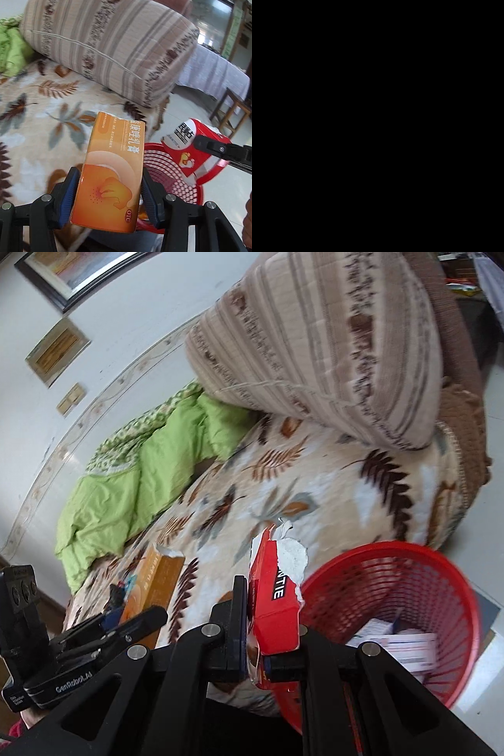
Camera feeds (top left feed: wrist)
the upright orange box at pixel (109, 176), width
Give it in mm. Format: JSON Answer: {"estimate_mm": 45}
What's the z-distance of the upright orange box at pixel (109, 176) from the camera, in mm? Format: JSON Answer: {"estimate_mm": 99}
what is distance of the red basket at pixel (173, 178) to the camera
Give it in mm. Format: JSON Answer: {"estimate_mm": 335}
